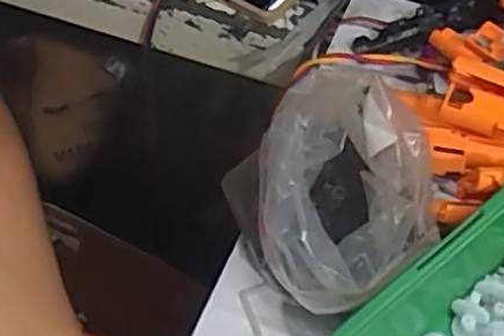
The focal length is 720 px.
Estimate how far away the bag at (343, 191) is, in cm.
32.4
